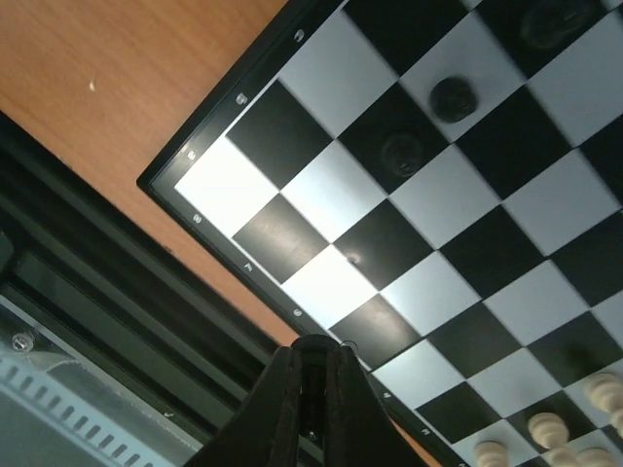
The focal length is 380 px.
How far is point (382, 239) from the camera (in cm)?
16.2
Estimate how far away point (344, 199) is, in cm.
15.7
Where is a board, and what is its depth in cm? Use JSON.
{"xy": [461, 260], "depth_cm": 16.1}
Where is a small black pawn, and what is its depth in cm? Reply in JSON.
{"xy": [453, 97], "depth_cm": 13.2}
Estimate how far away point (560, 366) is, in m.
0.175
